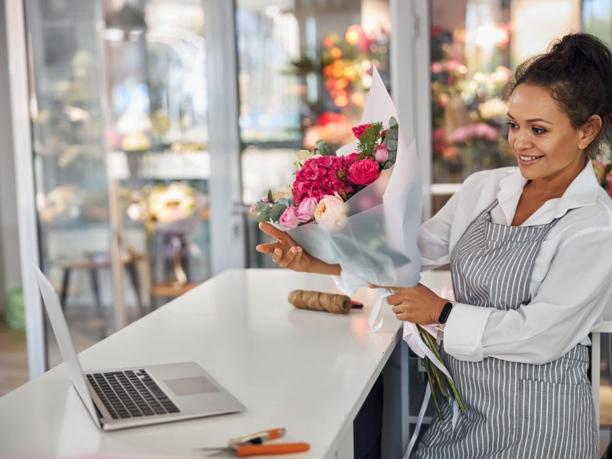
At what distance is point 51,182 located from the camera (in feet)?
13.6

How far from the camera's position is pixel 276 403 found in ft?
4.52

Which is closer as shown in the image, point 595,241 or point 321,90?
point 595,241

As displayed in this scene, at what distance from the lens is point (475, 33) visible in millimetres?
3242

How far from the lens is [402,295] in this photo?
1.72 m

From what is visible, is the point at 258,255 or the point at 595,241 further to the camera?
the point at 258,255

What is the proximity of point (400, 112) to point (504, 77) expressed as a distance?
484 mm

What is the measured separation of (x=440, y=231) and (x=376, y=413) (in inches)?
20.8

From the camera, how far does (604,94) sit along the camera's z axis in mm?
1667

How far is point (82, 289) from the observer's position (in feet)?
14.5

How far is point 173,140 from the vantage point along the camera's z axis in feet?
12.7

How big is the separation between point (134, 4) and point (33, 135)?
35.0 inches

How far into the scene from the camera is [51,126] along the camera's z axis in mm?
4124

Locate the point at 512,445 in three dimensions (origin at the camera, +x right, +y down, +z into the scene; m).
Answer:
(0.47, 0.49, 1.68)

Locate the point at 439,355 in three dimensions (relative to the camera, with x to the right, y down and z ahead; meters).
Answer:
(0.34, 0.31, 1.84)

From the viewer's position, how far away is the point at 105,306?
4.43 m

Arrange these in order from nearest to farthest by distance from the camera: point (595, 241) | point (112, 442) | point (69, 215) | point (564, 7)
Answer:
1. point (112, 442)
2. point (595, 241)
3. point (564, 7)
4. point (69, 215)

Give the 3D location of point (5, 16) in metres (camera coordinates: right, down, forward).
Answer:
(-2.18, -1.54, 5.34)

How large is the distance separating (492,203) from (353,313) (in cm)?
50

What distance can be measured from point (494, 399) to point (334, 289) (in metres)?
0.77

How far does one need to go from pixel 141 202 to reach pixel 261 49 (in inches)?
45.1

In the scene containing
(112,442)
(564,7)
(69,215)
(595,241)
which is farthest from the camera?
(69,215)

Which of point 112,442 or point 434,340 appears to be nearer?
point 112,442
